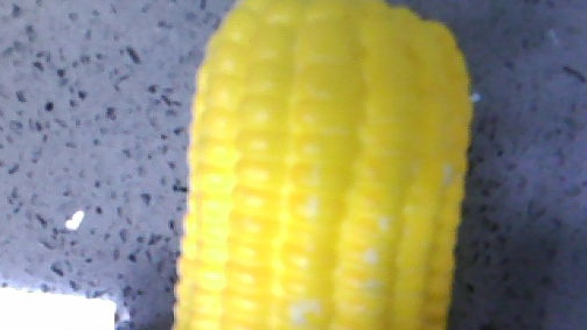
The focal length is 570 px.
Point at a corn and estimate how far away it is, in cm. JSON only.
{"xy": [333, 105], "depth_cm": 8.3}
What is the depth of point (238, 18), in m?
0.09
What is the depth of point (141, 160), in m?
0.13
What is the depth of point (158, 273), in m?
0.13
